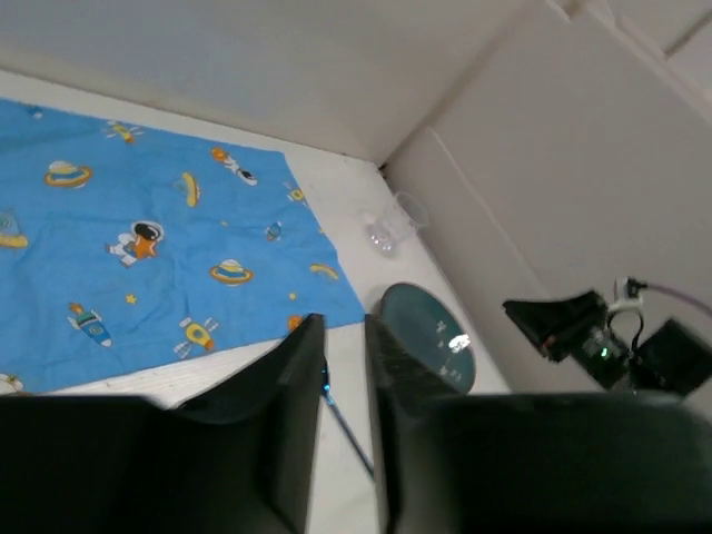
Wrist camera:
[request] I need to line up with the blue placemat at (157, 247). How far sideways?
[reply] Left by 23.1 cm.
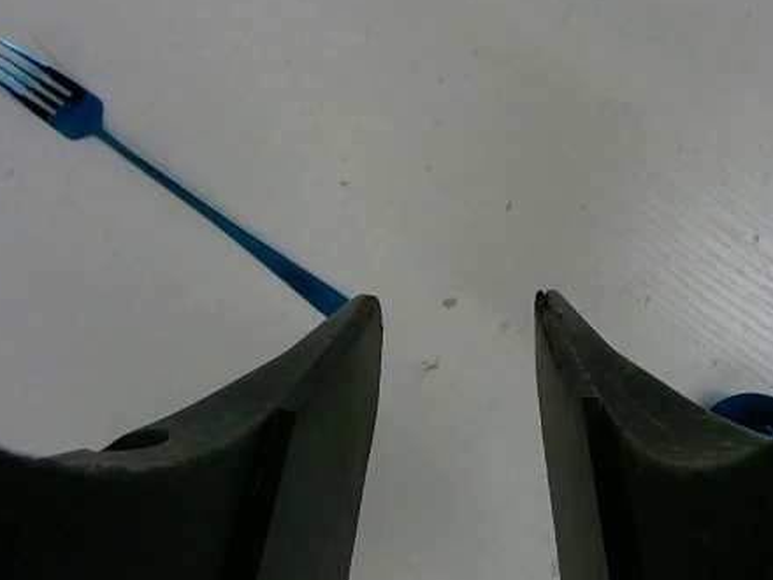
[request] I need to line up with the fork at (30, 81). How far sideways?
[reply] Left by 20.5 cm.
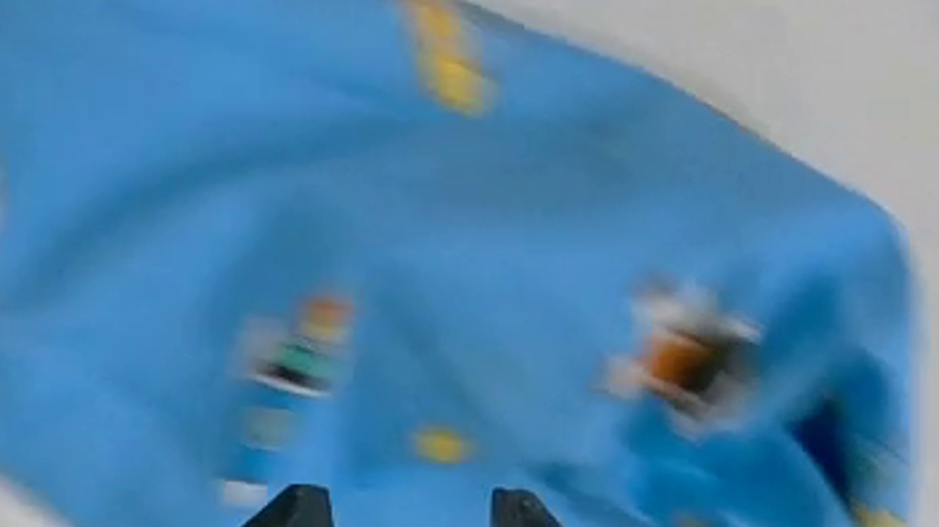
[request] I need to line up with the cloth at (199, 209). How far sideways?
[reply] Left by 5.3 cm.
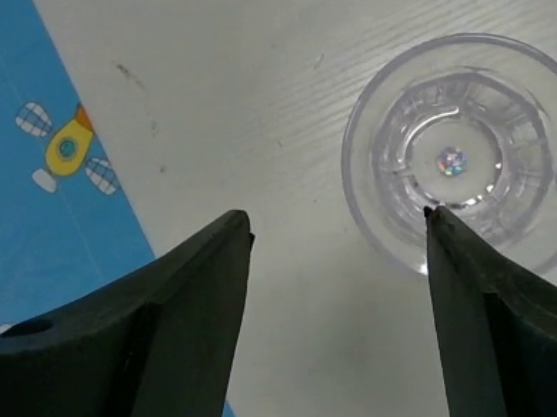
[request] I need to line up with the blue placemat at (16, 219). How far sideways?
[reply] Left by 17.2 cm.
